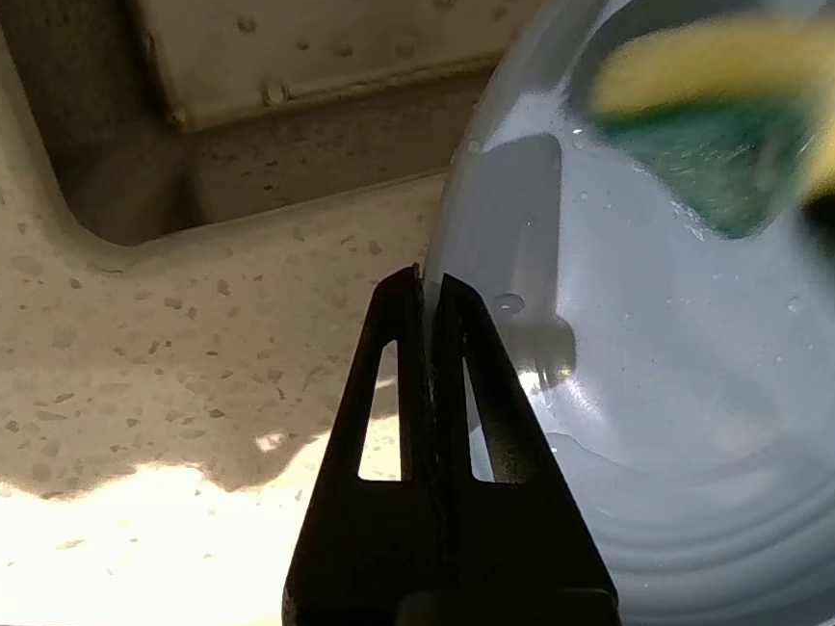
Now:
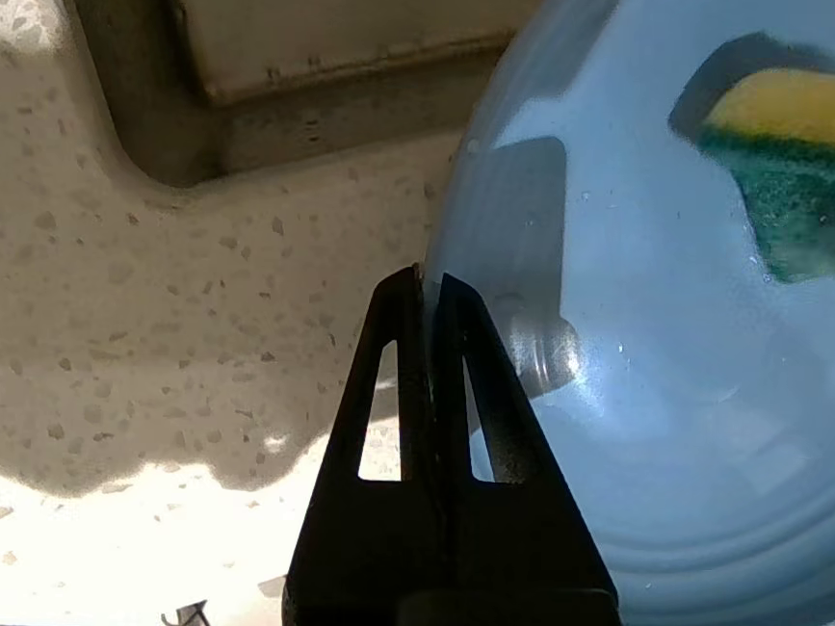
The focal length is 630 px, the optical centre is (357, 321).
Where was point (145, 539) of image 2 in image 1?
[98, 593]
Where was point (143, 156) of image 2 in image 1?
[86, 220]
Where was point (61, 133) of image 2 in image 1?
[0, 201]
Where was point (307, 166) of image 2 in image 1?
[253, 226]
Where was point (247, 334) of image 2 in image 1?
[195, 391]
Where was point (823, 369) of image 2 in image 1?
[775, 412]
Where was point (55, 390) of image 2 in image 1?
[2, 451]
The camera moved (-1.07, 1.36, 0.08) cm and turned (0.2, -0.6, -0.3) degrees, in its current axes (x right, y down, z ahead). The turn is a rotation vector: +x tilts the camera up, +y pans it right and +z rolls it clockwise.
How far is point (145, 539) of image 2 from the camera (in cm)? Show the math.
Same point in image 1: (98, 593)
Lens distortion: small
Corrected for the turn = (98, 593) rotated by (-0.2, 0.6, 0.3) degrees = (104, 593)
Disparity in y = 593 - 539 = 54 px
Pixels from centre = 593 - 321 = 272 px
Depth = (focal length * move down - pixels from centre * move ahead) / disparity = (630 * 1.36 - 272 * 0.08) / 54 = (856.8 - 21.76) / 54 = 835.04 / 54 = 15.5 cm
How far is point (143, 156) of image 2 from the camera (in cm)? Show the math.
Same point in image 1: (86, 220)
Lens distortion: small
Corrected for the turn = (86, 220) rotated by (-0.2, 0.6, 0.3) degrees = (94, 221)
Disparity in y = 221 - 156 = 65 px
Pixels from centre = 221 - 321 = -100 px
Depth = (focal length * move down - pixels from centre * move ahead) / disparity = (630 * 1.36 - (-100) * 0.08) / 65 = (856.8 - (-8)) / 65 = 864.8 / 65 = 13.3 cm
